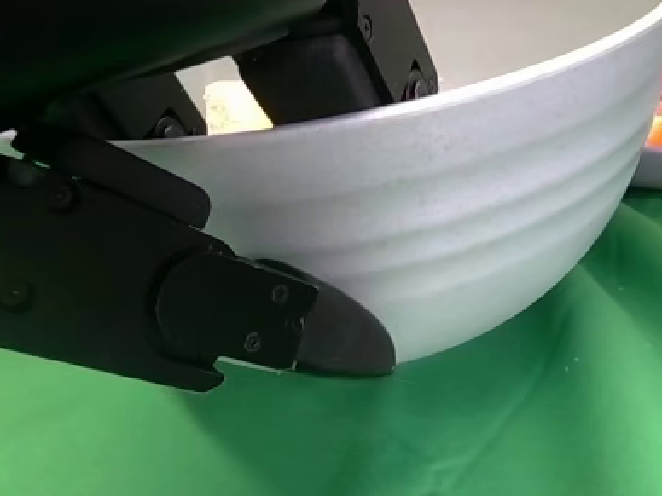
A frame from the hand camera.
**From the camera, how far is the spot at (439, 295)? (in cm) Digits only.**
15.7

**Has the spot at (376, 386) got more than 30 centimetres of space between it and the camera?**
No.

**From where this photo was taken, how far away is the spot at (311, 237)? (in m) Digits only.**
0.143

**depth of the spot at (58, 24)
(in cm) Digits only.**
7.0

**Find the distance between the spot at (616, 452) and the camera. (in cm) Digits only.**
15.5

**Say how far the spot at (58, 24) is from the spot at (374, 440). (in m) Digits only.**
0.134

